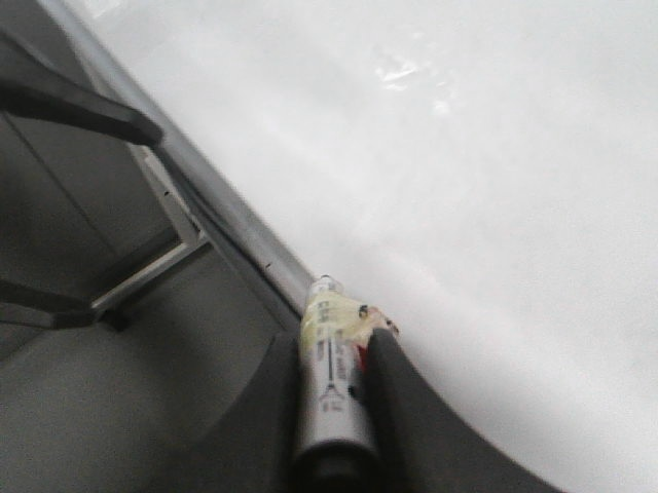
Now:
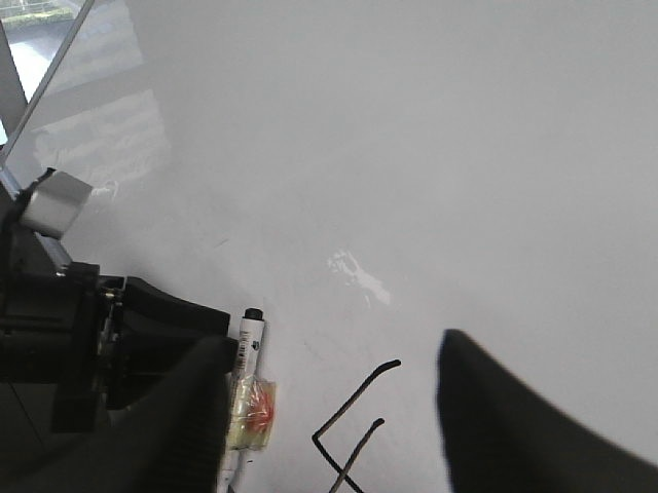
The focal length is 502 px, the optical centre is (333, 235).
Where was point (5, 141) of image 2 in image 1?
out of view
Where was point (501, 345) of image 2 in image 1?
out of view
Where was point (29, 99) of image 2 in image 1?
out of view
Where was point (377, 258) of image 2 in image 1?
out of view
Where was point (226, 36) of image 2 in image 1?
out of view
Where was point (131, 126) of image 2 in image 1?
out of view
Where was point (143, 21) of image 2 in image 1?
out of view
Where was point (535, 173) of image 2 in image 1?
out of view
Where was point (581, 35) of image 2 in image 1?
out of view
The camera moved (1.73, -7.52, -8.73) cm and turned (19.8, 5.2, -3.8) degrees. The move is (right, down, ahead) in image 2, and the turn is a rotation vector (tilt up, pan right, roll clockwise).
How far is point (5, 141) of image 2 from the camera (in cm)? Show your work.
In image 1: out of view, so can't triangulate
Estimated depth ≈ 73.5 cm
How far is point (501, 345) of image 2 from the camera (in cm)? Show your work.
In image 1: out of view, so can't triangulate
Estimated depth ≈ 28.7 cm
